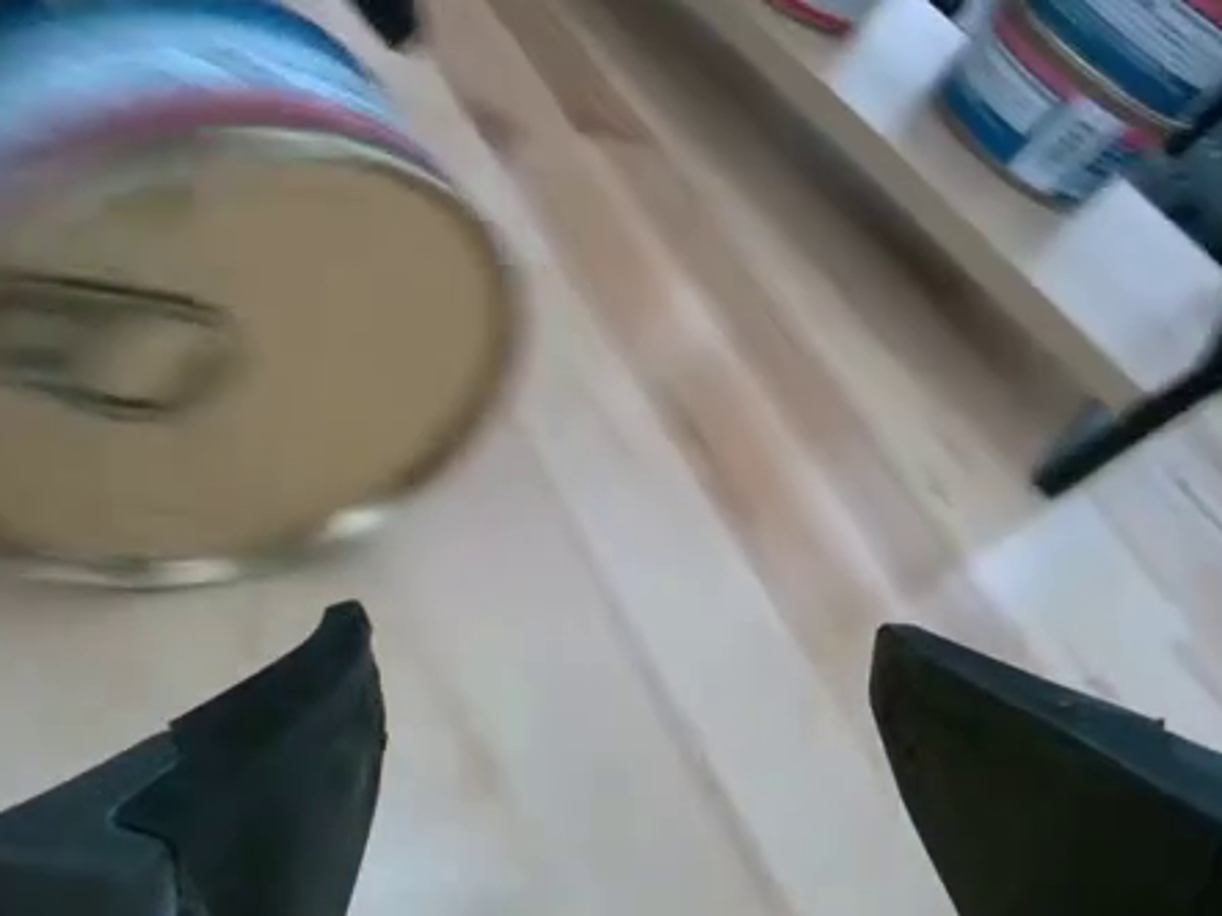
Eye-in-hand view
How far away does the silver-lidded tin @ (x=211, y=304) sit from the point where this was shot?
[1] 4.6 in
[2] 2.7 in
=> [1]
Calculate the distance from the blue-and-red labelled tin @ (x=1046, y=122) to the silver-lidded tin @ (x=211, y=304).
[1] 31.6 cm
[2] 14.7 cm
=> [1]
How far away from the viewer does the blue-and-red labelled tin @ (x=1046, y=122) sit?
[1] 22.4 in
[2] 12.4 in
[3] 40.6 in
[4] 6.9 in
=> [2]
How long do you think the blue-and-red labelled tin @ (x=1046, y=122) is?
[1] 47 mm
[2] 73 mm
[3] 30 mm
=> [2]
